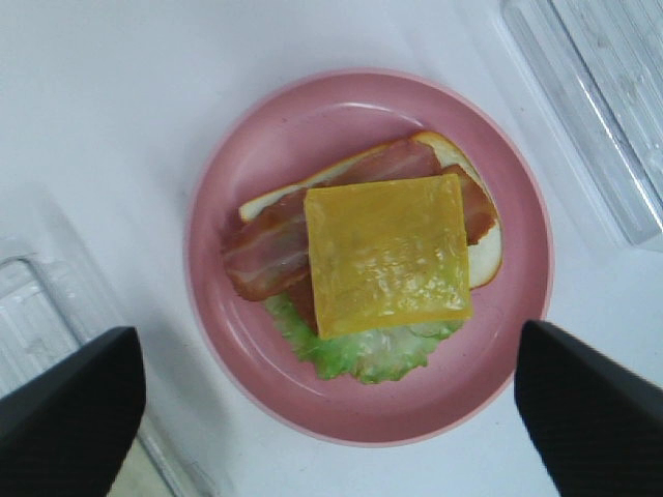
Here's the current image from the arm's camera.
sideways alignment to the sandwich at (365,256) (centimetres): right: 2.2
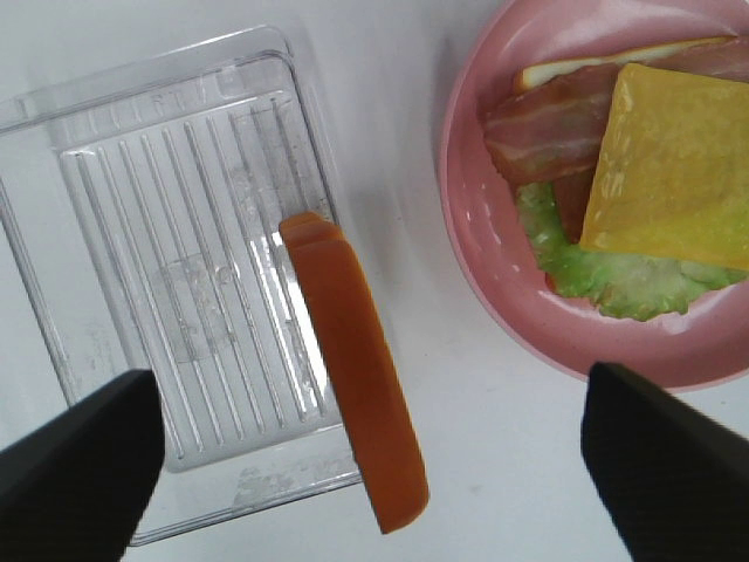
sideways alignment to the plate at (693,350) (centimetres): right: 16.1
